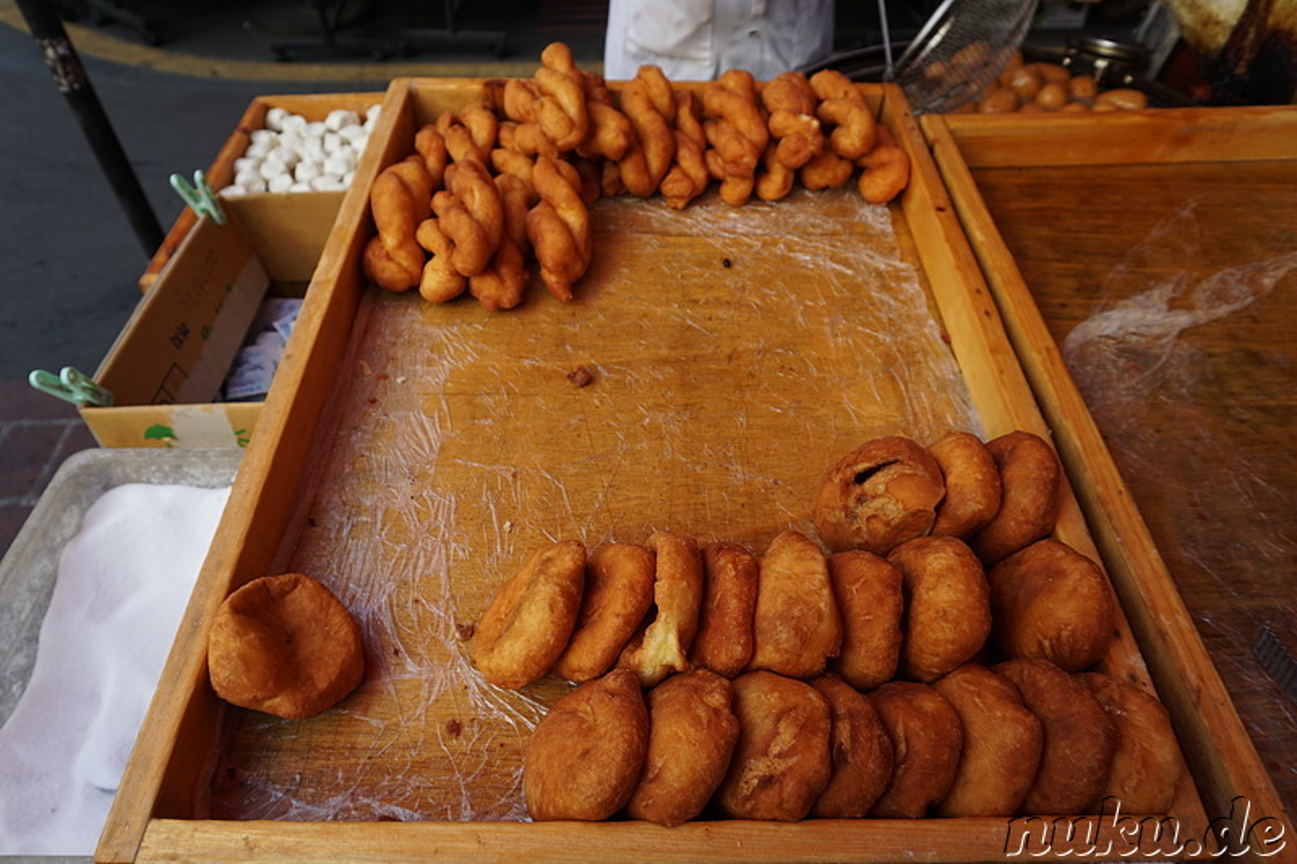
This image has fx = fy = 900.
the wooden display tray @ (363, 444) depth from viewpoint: 25.5 inches
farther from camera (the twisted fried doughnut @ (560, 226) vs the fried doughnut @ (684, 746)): The twisted fried doughnut
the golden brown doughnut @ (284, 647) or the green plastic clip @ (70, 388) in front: The golden brown doughnut
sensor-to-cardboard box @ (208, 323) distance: 34.7 inches
